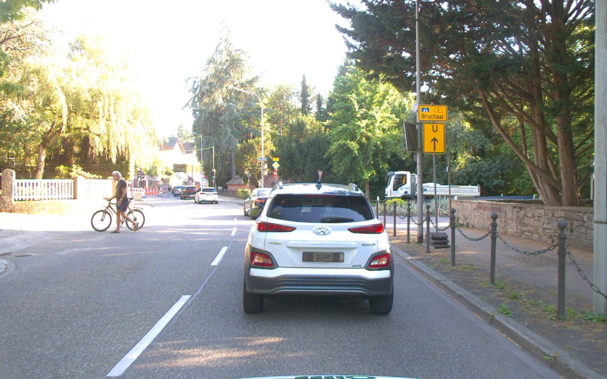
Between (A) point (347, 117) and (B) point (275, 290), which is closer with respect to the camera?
(B) point (275, 290)

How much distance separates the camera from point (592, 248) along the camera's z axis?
10.9 metres

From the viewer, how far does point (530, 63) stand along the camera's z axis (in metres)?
14.9

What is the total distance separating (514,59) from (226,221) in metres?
13.7

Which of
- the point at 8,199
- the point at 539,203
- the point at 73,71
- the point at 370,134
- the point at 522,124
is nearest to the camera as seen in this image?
the point at 539,203

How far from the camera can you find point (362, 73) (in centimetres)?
1748

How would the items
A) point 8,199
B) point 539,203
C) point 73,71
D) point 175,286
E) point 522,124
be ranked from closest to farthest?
point 175,286 < point 539,203 < point 522,124 < point 8,199 < point 73,71

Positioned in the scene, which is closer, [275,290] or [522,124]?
[275,290]

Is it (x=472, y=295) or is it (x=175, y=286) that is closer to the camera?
(x=472, y=295)

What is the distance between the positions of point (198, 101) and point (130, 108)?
55933 mm

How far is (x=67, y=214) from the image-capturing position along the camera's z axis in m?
22.3

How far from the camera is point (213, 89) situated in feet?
251

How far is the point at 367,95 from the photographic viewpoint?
4789cm

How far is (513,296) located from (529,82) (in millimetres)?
10245

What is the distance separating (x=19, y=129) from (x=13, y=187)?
8.59 ft

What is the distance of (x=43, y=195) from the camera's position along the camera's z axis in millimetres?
21729

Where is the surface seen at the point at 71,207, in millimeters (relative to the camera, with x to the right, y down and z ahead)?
(-10450, 866, 22512)

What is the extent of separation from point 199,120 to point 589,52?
2761 inches

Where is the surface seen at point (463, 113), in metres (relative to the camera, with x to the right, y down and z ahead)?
(5.11, -2.30, 16.82)

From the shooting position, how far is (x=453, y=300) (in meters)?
7.14

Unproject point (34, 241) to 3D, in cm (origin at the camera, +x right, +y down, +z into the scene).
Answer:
(-730, 141, 1362)

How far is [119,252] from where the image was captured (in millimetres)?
11783

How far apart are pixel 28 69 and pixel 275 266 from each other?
68.9 feet
